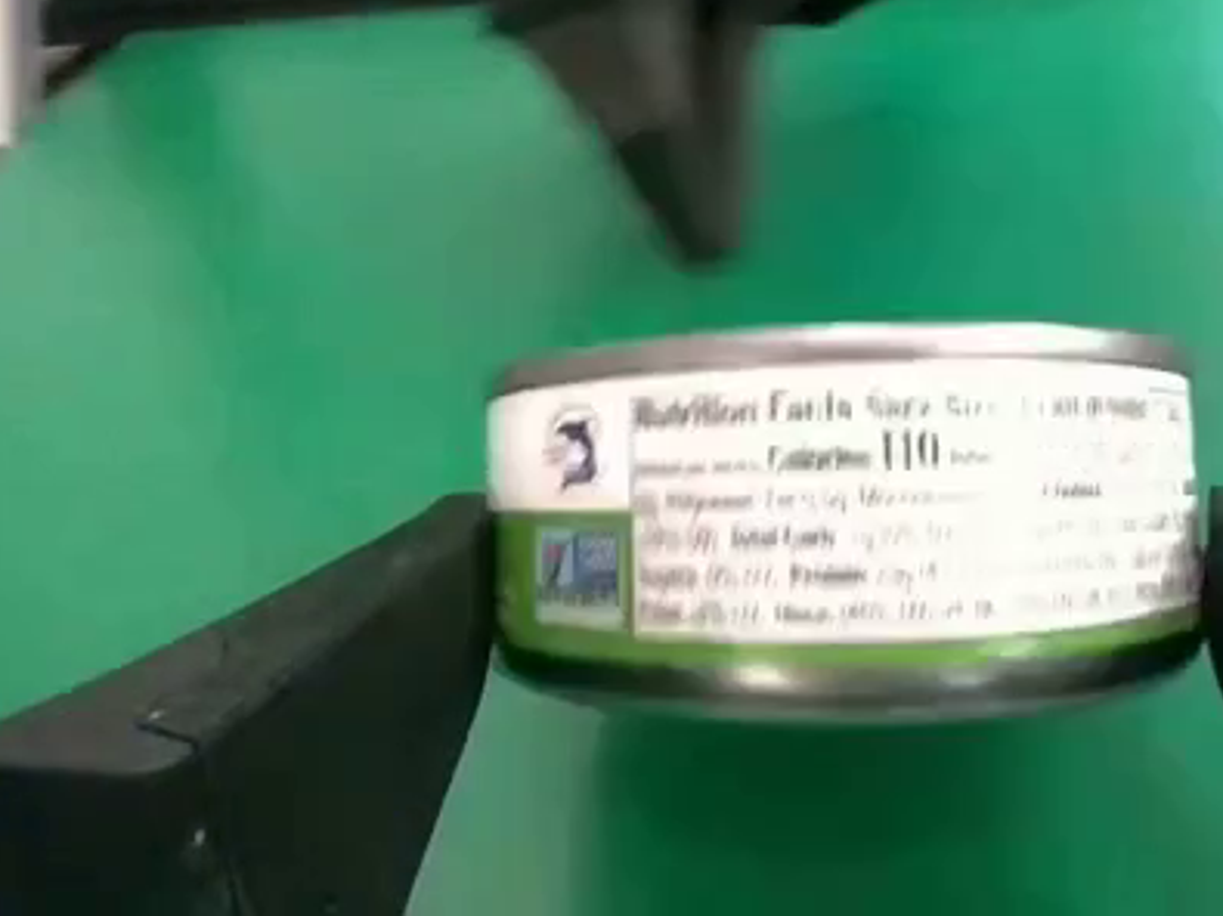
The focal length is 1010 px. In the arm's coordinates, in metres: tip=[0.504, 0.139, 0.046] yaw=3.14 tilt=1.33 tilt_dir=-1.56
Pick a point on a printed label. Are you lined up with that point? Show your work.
Printed label: pixel (853, 521)
Going straight down, the gripper lands at: (852, 823)
Error right in the picture ≈ -0.001 m
Error up in the picture ≈ -0.016 m (as if seen from straight overhead; perspective puts the point's pixel above the landing spot)
Picture right, in the arm's axes = (cos(yaw), sin(yaw)) = (cos(3.14), sin(3.14)) = (-1.000, 0.002)
Picture up, in the arm's axes = (-sin(yaw), cos(yaw)) = (-0.002, -1.000)
Move = error right * picture right + error up * picture up = -0.001 * (-1.000, 0.002) + (-0.016) * (-0.002, -1.000) = (0.001, 0.016) m
New position = tip + move = (0.504, 0.139) + (0.001, 0.016) = (0.505, 0.155) m
Length of the move = sqrt(0.001^2 + 0.016^2) = 0.016 m
Lined up (within 0.02 m)? 0.016 < 0.02, so yes
